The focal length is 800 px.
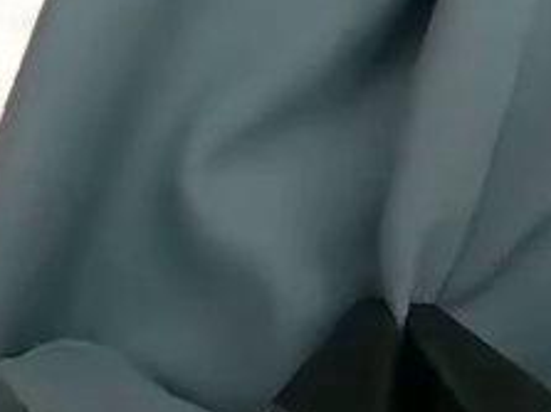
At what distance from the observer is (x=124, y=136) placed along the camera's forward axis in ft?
0.399

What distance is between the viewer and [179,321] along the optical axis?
12.0cm

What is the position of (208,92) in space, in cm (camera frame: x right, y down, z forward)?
(-1.0, -1.7, 12.1)

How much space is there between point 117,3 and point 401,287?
2.30 inches

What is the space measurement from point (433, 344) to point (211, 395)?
42mm

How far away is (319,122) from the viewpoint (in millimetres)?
122

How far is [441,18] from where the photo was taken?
0.388 feet

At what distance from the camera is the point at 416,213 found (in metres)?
0.114

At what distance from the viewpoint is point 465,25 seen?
11.7 centimetres

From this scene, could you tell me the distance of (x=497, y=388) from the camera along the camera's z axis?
77 millimetres

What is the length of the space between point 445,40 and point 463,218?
0.087 feet

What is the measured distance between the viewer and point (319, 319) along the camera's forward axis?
4.55 inches

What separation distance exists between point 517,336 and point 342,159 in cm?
3.7

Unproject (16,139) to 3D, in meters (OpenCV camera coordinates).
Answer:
(-0.038, -0.010, 0.119)

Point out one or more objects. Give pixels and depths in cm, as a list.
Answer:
- grey-green garment (401, 260): 11.1 cm
